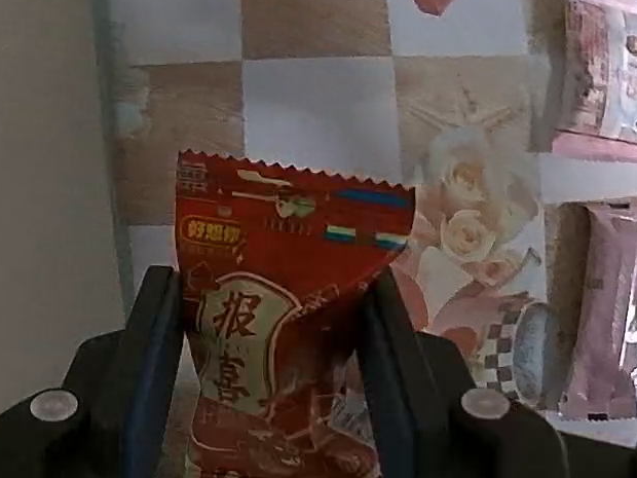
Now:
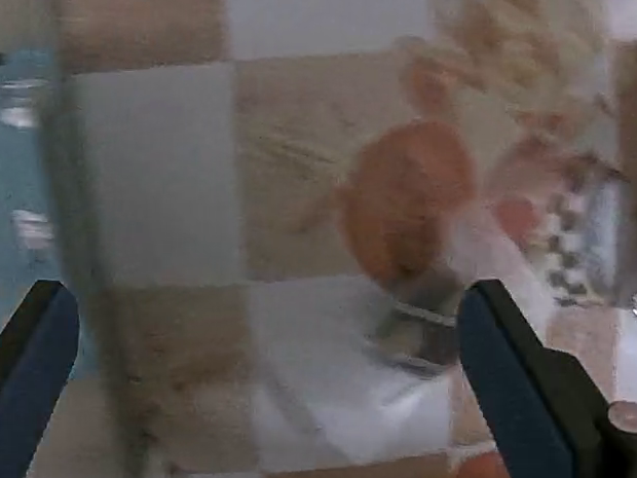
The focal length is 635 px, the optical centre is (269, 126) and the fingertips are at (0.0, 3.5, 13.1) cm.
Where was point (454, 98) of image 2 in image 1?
[416, 254]
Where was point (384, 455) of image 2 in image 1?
out of view
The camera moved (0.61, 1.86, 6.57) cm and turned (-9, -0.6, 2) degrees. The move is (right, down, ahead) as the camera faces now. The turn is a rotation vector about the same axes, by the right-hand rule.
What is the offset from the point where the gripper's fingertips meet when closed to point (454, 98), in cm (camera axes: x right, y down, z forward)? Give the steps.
Match in image 1: (416, 254)
Lens distortion: too large to triangulate
Depth by eye ~ 18.9 cm
Right of the camera ~ 5.7 cm
Down from the camera ~ -0.9 cm
Offset = (right, down, depth) - fingertips = (5.7, -0.9, 18.9) - (0.0, 3.5, 13.1) = (5.7, -4.4, 5.8) cm
Between the fingers? no
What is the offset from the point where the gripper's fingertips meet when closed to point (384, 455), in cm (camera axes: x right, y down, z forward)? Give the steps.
Match in image 1: out of view, so can't triangulate
Depth by eye ~ 18.7 cm
Right of the camera ~ 3.8 cm
Down from the camera ~ 10.9 cm
Offset = (right, down, depth) - fingertips = (3.8, 10.9, 18.7) - (0.0, 3.5, 13.1) = (3.8, 7.4, 5.6) cm
Between the fingers? no
